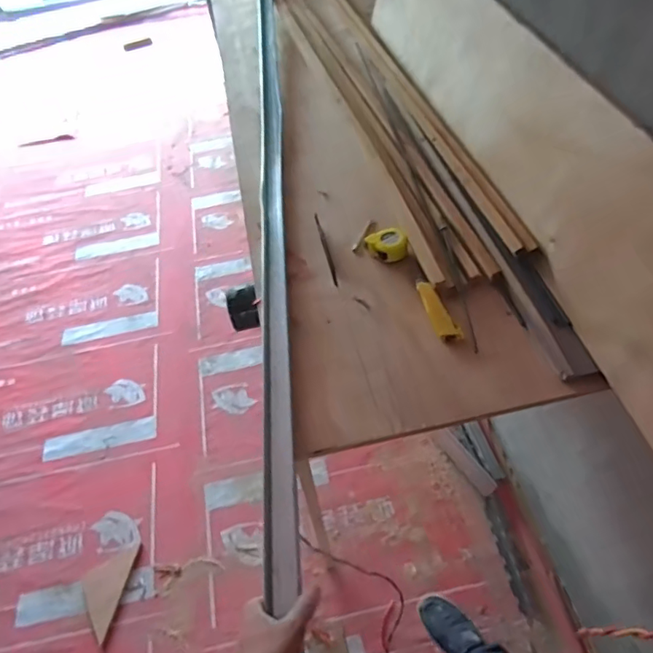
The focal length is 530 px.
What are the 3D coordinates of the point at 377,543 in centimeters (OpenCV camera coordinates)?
(15.9, 67.0, 163.7)

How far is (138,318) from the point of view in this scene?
92.16 inches

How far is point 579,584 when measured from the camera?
53.29 inches

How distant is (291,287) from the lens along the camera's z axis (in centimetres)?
104.4

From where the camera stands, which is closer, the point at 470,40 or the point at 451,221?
the point at 451,221

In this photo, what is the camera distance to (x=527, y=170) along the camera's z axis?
100.3cm

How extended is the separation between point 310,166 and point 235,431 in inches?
40.47

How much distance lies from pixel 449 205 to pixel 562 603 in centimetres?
111.2

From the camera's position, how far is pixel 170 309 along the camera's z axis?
2331 millimetres

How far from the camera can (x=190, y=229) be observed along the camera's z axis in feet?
8.695

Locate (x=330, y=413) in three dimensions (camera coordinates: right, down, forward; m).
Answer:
(0.007, 0.142, 0.861)

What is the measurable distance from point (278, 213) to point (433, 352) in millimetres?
499

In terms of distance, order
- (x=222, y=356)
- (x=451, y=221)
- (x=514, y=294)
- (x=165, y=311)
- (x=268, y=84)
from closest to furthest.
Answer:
(x=514, y=294)
(x=451, y=221)
(x=268, y=84)
(x=222, y=356)
(x=165, y=311)

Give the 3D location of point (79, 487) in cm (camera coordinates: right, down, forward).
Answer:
(-85.3, 55.5, 182.9)

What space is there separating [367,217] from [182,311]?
1.359 meters

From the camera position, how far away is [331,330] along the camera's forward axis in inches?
38.70

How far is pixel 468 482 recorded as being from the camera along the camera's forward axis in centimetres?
167.0

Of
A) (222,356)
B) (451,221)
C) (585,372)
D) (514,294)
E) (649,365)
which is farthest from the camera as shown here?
(222,356)

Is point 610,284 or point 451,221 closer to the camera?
point 610,284

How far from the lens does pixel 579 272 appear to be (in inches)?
34.58

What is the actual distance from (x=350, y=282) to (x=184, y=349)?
1278mm

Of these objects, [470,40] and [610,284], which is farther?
[470,40]

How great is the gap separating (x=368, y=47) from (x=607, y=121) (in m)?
1.111
